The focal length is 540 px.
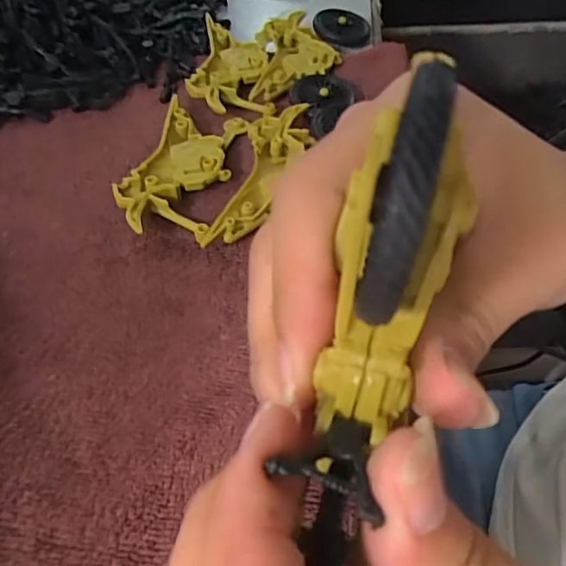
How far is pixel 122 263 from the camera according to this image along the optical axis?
0.25 meters

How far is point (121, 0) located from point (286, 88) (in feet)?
0.48

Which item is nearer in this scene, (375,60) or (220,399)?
(220,399)

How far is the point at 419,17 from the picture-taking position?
3.438 ft

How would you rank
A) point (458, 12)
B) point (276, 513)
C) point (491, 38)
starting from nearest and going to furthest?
point (276, 513) → point (491, 38) → point (458, 12)

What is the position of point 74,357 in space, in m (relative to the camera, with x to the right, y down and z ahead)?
(-0.084, 0.030, 0.217)

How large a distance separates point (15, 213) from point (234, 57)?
0.17 metres

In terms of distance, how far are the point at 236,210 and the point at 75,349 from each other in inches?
3.68

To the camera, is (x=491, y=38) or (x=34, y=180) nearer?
(x=34, y=180)

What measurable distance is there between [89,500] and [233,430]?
0.175ft

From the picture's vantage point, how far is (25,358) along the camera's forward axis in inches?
8.45

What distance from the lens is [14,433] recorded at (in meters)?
0.19

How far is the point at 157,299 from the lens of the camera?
0.766 ft

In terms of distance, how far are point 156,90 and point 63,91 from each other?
0.06 metres

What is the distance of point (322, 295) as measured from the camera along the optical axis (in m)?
0.11

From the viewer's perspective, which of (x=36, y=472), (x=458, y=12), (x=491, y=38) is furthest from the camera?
(x=458, y=12)

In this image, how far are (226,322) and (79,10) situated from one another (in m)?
0.26

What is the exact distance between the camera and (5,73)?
32.2cm

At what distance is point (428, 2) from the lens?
1033mm

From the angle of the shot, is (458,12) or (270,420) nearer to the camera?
(270,420)

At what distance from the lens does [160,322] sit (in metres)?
0.23

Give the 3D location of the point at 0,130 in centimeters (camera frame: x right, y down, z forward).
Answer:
(-16.5, -8.9, 31.2)

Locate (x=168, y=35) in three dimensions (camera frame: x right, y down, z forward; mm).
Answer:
(-75, -163, 354)
